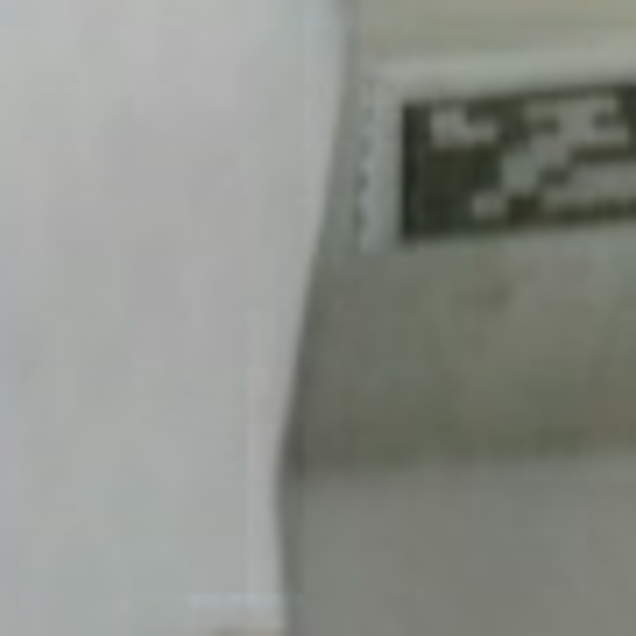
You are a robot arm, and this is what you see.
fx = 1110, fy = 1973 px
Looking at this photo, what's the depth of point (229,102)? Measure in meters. 0.144 meters
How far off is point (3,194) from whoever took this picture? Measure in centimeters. 14.7 centimeters
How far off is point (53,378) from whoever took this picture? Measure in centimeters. 15.2 centimeters
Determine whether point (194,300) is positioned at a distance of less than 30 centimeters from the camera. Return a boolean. true
